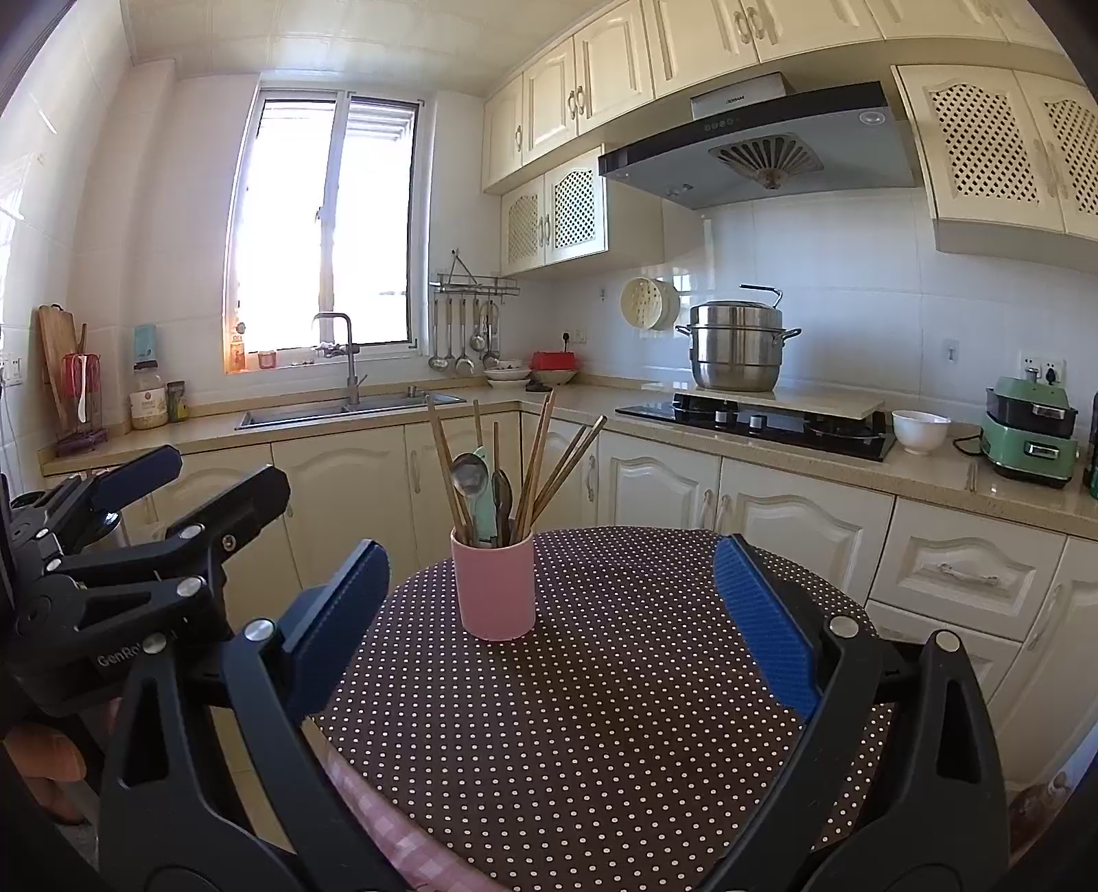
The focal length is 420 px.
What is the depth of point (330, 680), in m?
0.072
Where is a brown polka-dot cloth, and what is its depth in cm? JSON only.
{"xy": [608, 748], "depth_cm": 24.9}
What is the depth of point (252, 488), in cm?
11.6
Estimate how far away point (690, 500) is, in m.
0.967
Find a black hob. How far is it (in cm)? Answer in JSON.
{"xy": [867, 438], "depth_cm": 81.3}
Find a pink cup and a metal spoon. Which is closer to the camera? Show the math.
Pink cup: pixel (493, 577), depth ~ 37.3 cm
Metal spoon: pixel (436, 360), depth ~ 186.0 cm
Depths: 37.3 < 186.0
Answer: pink cup
